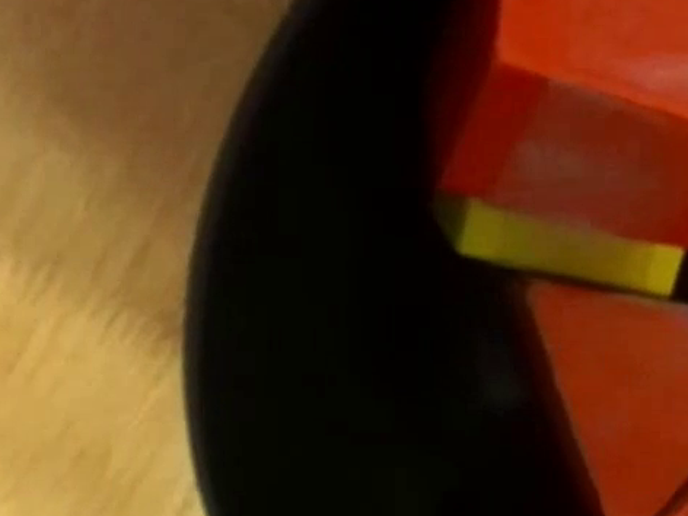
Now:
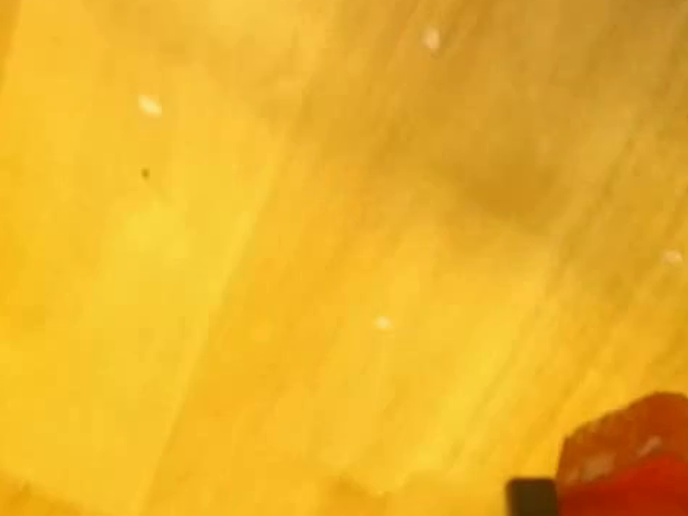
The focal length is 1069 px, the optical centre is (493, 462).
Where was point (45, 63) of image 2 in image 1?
out of view
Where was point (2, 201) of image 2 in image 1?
out of view
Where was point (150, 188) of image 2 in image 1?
out of view
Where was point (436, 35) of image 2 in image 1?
out of view
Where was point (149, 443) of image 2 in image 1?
out of view
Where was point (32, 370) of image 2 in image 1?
out of view
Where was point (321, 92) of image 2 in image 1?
out of view
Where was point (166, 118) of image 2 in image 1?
out of view
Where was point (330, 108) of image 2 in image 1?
out of view
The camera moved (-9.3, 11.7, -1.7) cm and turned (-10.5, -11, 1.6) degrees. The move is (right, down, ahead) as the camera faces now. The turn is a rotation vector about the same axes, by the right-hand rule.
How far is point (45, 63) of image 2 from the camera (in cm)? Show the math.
In image 1: out of view, so can't triangulate
Depth ≈ 29.4 cm
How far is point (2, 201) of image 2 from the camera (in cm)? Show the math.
In image 1: out of view, so can't triangulate
Depth ≈ 31.8 cm
